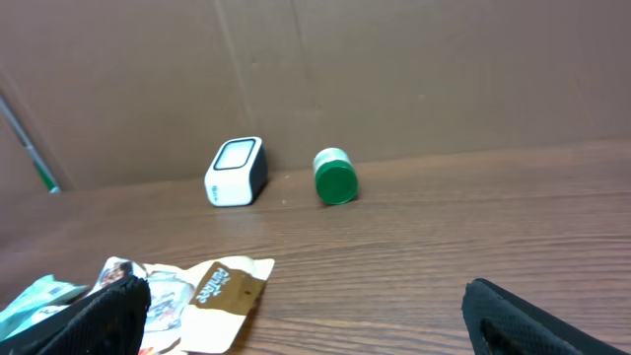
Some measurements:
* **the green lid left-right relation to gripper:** Right
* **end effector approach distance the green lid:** 37 cm
